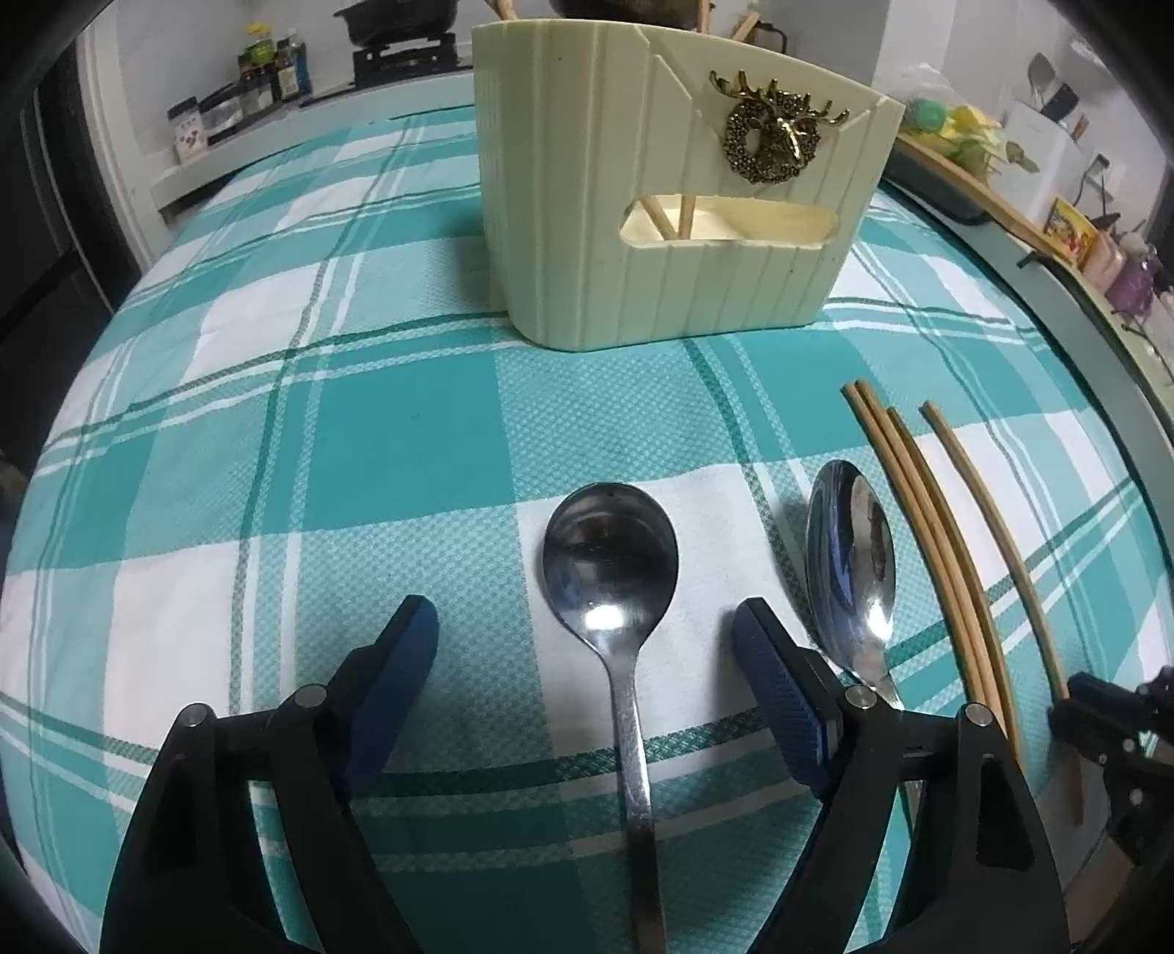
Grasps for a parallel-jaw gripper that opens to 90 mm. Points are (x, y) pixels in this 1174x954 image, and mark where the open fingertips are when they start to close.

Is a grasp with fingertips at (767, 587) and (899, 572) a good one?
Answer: Yes

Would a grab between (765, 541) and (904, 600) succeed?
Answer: Yes

